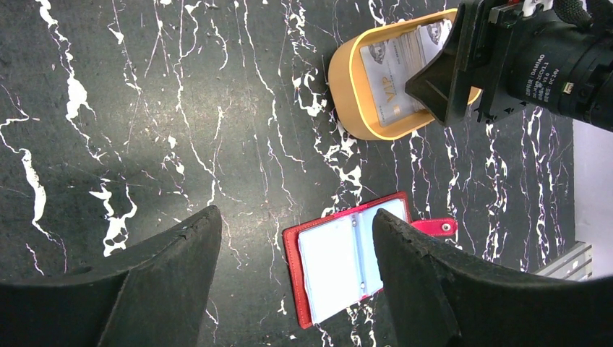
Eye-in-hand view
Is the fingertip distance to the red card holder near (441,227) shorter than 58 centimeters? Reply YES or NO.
YES

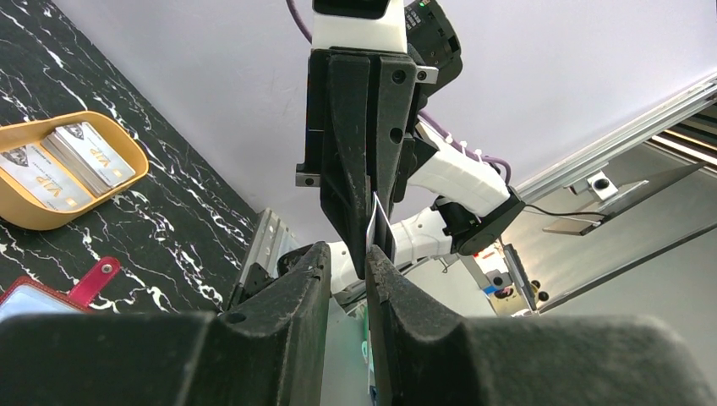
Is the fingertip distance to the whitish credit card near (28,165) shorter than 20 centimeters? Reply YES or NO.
NO

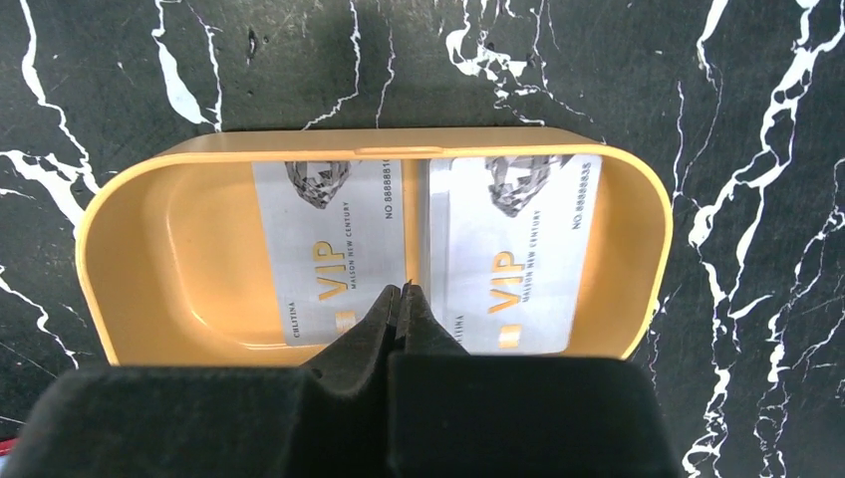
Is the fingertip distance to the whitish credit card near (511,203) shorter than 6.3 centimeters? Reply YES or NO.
YES

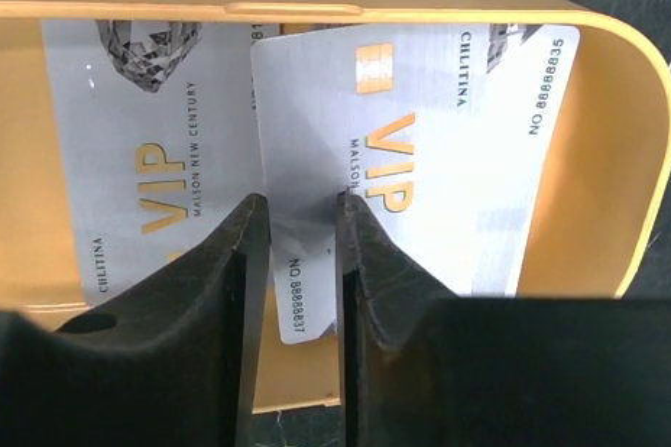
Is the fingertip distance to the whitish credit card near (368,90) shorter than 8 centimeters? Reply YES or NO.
YES

